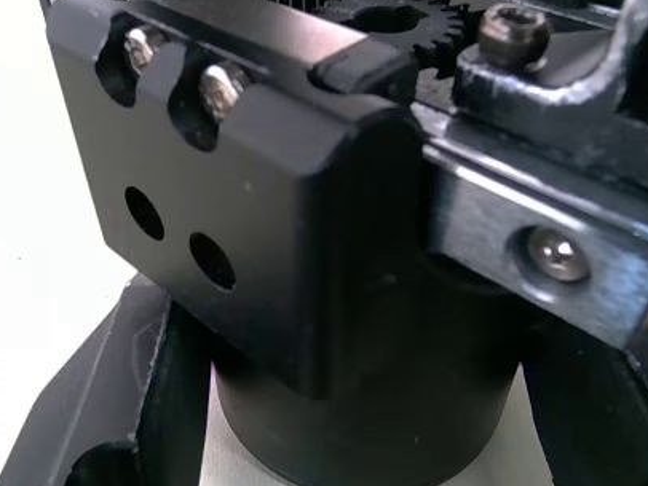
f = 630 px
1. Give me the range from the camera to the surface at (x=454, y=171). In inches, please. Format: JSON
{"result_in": 2.1}
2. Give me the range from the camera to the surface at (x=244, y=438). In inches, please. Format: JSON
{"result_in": 3.5}
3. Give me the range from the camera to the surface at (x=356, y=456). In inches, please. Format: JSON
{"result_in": 3.0}
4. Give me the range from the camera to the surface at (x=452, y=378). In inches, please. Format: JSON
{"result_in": 2.8}
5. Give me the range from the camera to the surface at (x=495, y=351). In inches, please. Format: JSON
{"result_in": 2.9}
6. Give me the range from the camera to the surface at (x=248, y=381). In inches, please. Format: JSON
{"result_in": 2.9}
